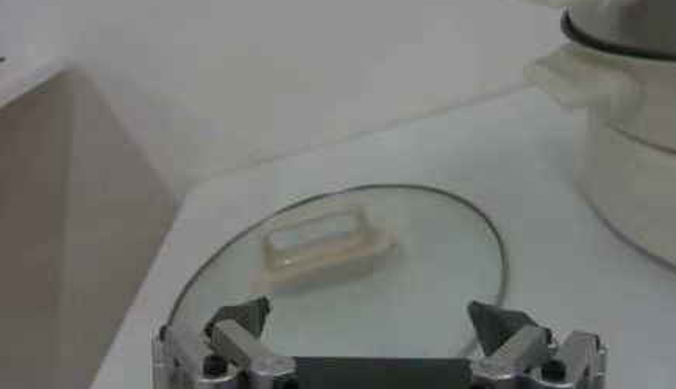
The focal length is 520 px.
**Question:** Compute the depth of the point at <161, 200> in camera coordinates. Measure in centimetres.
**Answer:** Somewhere near 71.2 cm.

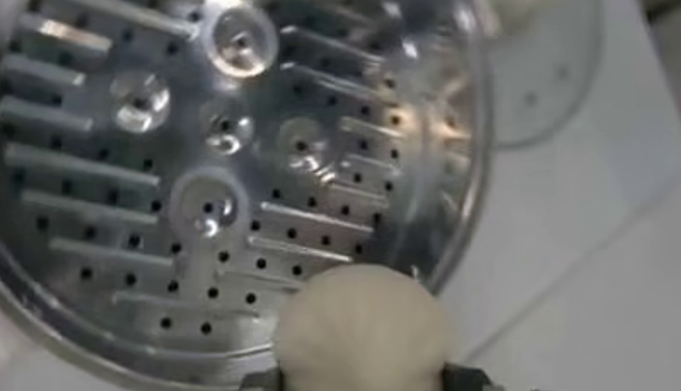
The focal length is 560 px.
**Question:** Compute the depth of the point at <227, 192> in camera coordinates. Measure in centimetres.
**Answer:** Somewhere near 34.9 cm.

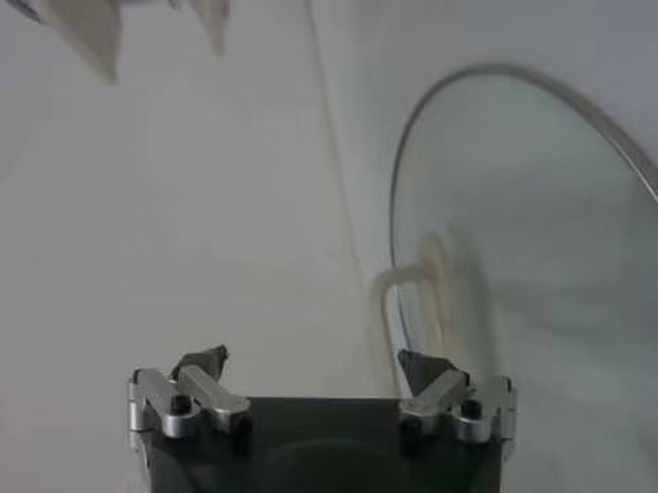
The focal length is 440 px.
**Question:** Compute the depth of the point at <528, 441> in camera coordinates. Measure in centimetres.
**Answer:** Somewhere near 24.6 cm.

